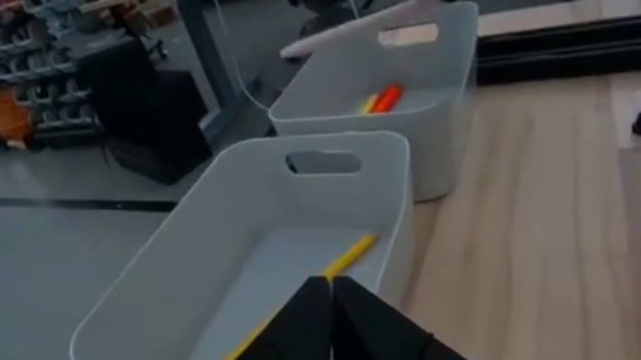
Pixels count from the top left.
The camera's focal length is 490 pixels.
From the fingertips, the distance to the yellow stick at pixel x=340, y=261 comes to 22.2 centimeters.
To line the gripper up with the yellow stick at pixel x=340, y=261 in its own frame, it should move 2.0 centimeters to the right and 8.4 centimeters down.
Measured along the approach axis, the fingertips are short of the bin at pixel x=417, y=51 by 40.9 centimeters.
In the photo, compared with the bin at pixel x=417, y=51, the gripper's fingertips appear lower.
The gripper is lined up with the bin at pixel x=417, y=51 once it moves 10.9 centimeters to the right and 4.7 centimeters up.
